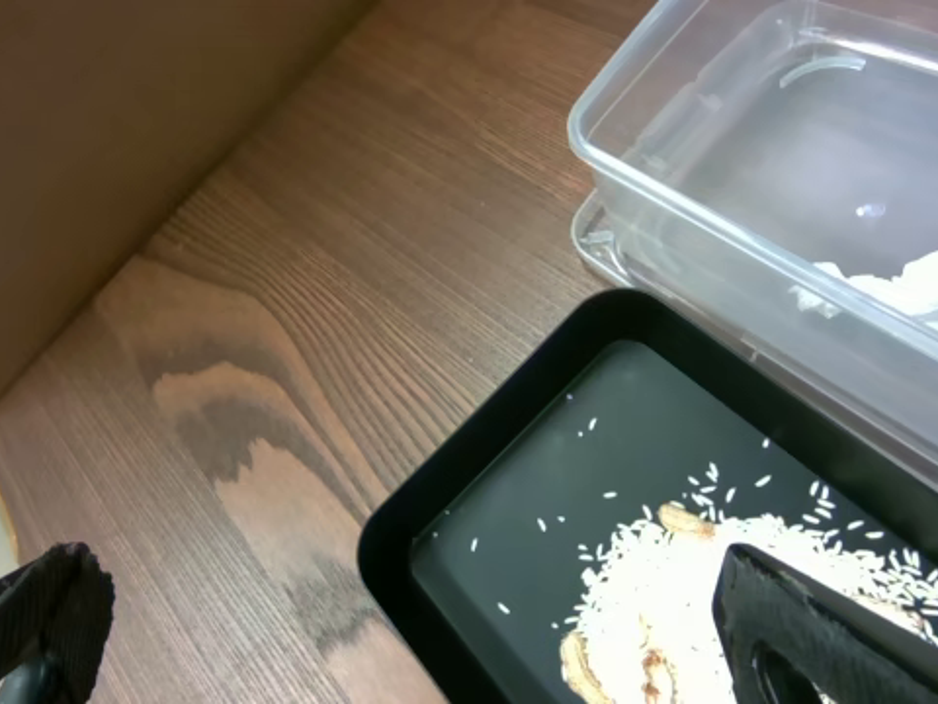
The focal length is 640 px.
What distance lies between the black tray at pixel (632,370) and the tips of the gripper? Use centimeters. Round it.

That's about 25cm.

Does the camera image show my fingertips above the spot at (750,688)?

Yes.

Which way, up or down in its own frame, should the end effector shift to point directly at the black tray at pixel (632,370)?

The gripper should go down.

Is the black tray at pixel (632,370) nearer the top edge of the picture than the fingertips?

Yes.

